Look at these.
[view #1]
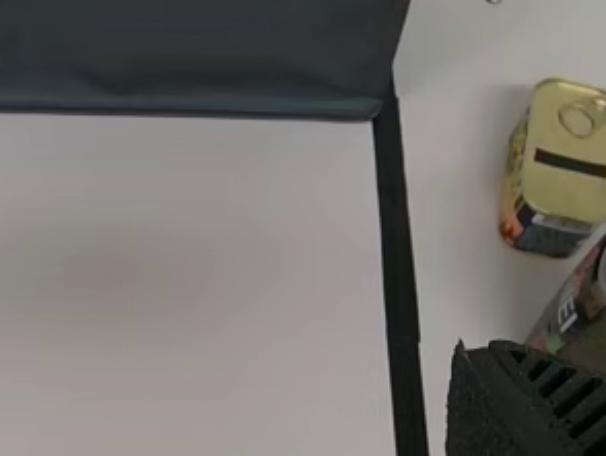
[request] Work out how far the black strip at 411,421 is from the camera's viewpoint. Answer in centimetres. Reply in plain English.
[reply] The black strip at 411,421 sits about 45.1 cm away.
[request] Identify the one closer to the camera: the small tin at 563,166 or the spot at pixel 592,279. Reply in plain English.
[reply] It's the spot at pixel 592,279.
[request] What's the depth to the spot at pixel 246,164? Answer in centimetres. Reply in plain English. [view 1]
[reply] Somewhere near 52.7 cm.
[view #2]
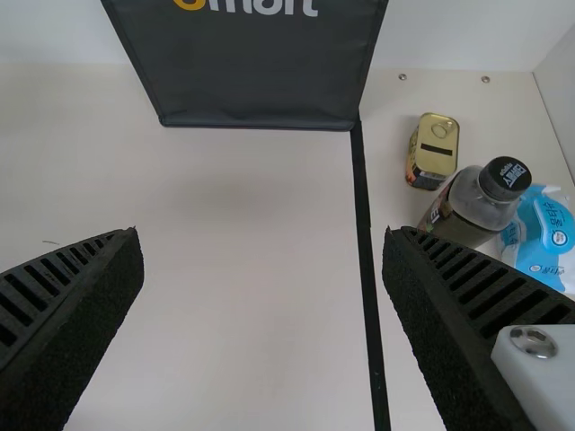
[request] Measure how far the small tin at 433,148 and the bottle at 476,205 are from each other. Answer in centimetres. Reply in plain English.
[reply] ~15.3 cm
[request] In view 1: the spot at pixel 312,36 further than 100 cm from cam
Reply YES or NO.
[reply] NO
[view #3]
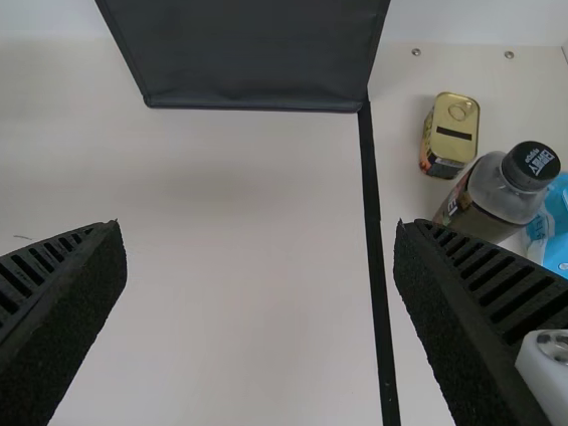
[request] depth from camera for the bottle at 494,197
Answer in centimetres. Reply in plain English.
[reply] Roughly 34.1 cm.
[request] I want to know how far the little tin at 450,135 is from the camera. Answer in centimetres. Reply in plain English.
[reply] Depth: 46.5 cm.
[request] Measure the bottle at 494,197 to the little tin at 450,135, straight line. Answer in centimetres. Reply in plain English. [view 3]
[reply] Roughly 14.8 cm in a straight line.
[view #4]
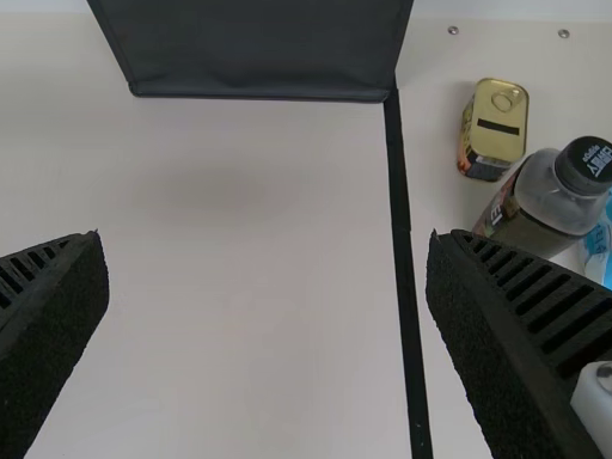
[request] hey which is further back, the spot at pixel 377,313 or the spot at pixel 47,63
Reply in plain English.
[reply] The more distant is the spot at pixel 47,63.
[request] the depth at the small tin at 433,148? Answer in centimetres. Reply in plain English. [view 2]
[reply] The depth is 47.1 cm.
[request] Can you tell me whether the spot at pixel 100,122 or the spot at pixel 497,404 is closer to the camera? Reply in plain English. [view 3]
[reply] The spot at pixel 497,404 is closer.
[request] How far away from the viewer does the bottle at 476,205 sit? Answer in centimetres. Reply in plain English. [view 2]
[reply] Approximately 34.0 cm.
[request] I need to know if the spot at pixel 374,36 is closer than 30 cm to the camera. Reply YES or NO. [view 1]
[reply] NO
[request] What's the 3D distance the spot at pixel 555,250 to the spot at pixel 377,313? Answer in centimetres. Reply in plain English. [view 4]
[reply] I get 16.1 cm.
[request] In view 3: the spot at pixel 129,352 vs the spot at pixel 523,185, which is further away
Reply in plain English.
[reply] The farther one is the spot at pixel 129,352.
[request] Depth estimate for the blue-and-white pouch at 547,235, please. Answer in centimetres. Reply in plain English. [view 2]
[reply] Estimated at 40.2 cm.
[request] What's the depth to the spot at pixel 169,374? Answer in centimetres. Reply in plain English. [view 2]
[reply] Depth: 39.5 cm.
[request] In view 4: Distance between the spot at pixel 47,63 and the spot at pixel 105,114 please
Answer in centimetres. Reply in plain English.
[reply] About 10.9 cm apart.
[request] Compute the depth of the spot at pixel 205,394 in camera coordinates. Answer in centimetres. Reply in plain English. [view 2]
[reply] Looks like 38.7 cm.
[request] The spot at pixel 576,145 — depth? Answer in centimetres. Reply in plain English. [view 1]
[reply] Around 50.0 cm.
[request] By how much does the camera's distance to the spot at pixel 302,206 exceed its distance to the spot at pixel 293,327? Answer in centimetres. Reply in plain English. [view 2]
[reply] Something like 6.5 cm.
